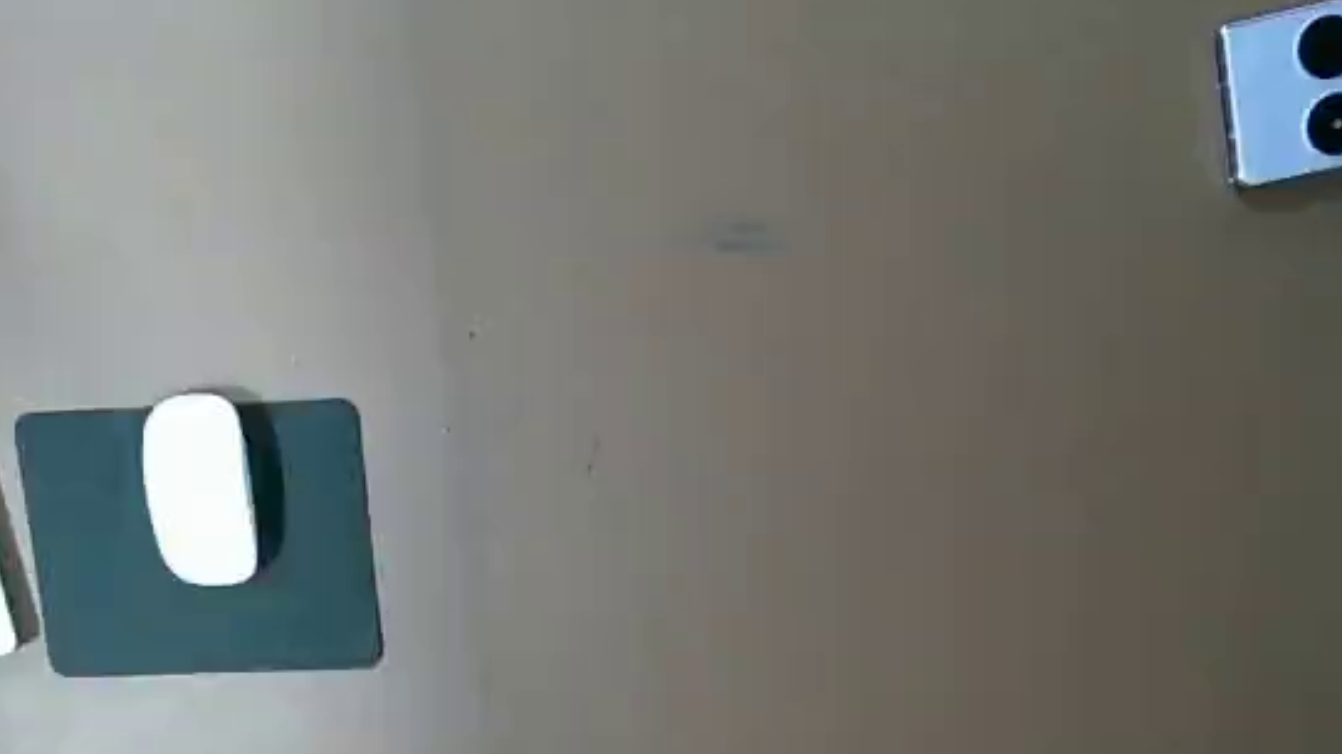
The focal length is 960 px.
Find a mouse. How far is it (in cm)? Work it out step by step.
Position in the image: (201, 488)
Endpoints: (185, 393), (211, 584)
Span in pixels = sqrt((211 - 185)^2 + (584 - 393)^2) = 193 px
Physical span ≈ 11.3 cm
Distance = focal length * physical span / span in pixels = 960 * 11.3 / 193 = 56.2 cm
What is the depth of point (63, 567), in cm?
57.8
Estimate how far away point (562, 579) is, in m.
0.57
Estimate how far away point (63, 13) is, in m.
0.53
